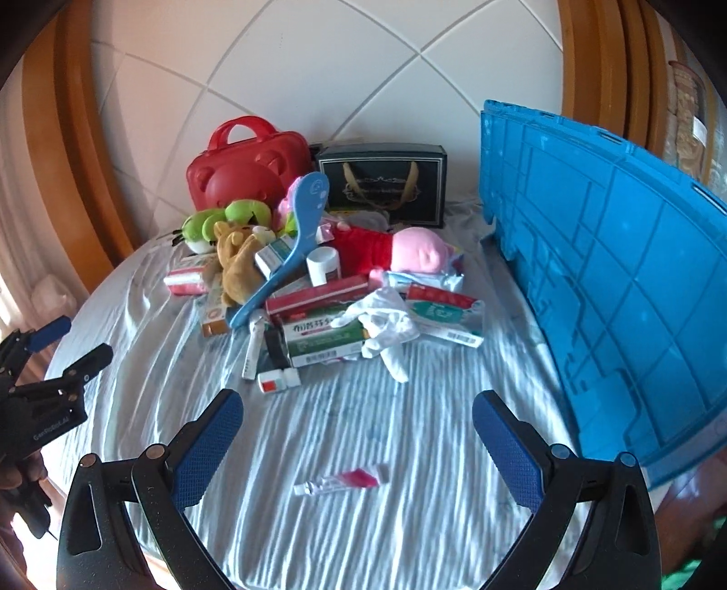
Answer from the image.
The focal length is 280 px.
I want the depth gap: how far behind the spot at (594, 326) is the spot at (331, 248)?
(1) 46 cm
(2) 22 cm
Answer: (2) 22 cm
Find which of the spot at (194, 495) and the spot at (474, 134) lies farther from the camera.
(1) the spot at (194, 495)
(2) the spot at (474, 134)
Answer: (2) the spot at (474, 134)
So how far away from us is the spot at (497, 504) in this picture?
(1) 97 cm
(2) 206 cm
(3) 21 cm
(4) 45 cm
Answer: (3) 21 cm
please estimate depth for the spot at (399, 228)
(1) 58 cm
(2) 38 cm
Answer: (1) 58 cm
What is the Euclidean distance between the spot at (474, 134) and the spot at (594, 326)?
(1) 70 cm
(2) 26 cm
(3) 115 cm
(4) 42 cm
Answer: (1) 70 cm
Estimate the camera's range to the spot at (175, 104).
(1) 53 cm
(2) 30 cm
Answer: (1) 53 cm
Now find how far the spot at (497, 504) is from the spot at (331, 248).
(1) 76 cm
(2) 39 cm
Answer: (2) 39 cm
